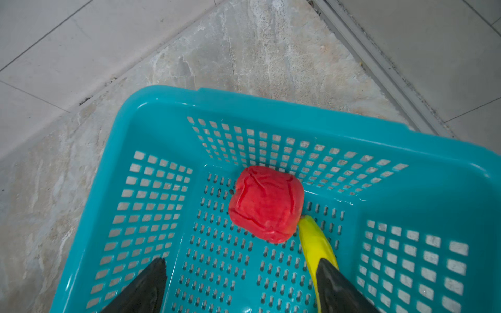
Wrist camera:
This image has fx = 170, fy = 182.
To be horizontally centred in the photo, the basket at pixel (402, 192) would need to move left.
To line the red ball up with the gripper, the robot's other arm would have to move it in this image to the left.
